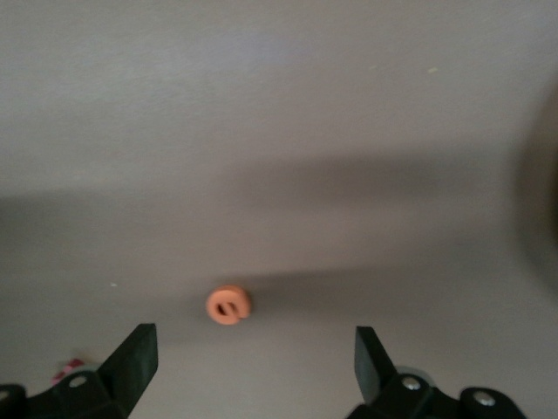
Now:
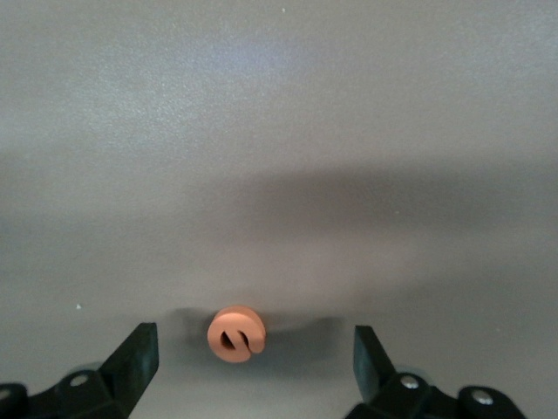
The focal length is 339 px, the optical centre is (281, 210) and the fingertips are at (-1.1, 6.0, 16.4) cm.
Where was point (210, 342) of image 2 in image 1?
[208, 310]
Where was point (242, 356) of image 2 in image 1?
[233, 320]
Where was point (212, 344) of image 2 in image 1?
[210, 311]
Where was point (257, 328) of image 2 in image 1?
[245, 301]
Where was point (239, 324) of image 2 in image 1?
[230, 298]
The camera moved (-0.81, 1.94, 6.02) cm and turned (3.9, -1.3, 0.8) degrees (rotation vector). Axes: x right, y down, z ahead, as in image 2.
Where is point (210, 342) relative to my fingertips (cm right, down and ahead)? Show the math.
In image 1: (208, 310)
Lens distortion: small
Without the rotation = (208, 310) rotated by (-3.9, 1.3, -0.8) degrees = (216, 336)
Disparity in x = 216 - 210 = 6 px, too small to triangulate
Depth ≈ 15.7 cm
Right of the camera = (x - centre x) × depth / focal length = (210 - 281) × 15.7 / 339 = -3.3 cm
Down from the camera = (y - centre y) × depth / focal length = (342 - 210) × 15.7 / 339 = 6.1 cm
From the fingertips = (right, down, depth) - fingertips = (-3.3, 6.1, 15.7) - (-1.1, 6.0, 16.4) = (-2.2, 0.1, -0.7) cm
Would the fingertips close on that exact spot? maybe
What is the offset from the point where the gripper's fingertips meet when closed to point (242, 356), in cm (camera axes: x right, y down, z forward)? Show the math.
In image 1: (233, 320)
Lens distortion: small
Without the rotation = (233, 320) rotated by (-3.9, 1.3, -0.8) degrees = (241, 346)
Disparity in y = 346 - 356 = -10 px
Pixels from centre = 346 - 210 = 136 px
Depth = (focal length × move down - pixels from centre × move ahead) / disparity = (339 × 1.94 - 136 × 6.02) / (-10) = (657.66 - 818.72) / (-10) = -161.06 / (-10) = 16.1 cm
Right of the camera = (x - centre x) × depth / focal length = (242 - 281) × 16.1 / 339 = -1.9 cm
Down from the camera = (y - centre y) × depth / focal length = (356 - 210) × 16.1 / 339 = 6.9 cm
From the fingertips = (right, down, depth) - fingertips = (-1.9, 6.9, 16.1) - (-1.1, 6.0, 16.4) = (-0.8, 0.9, -0.3) cm
Would the fingertips close on that exact spot? yes
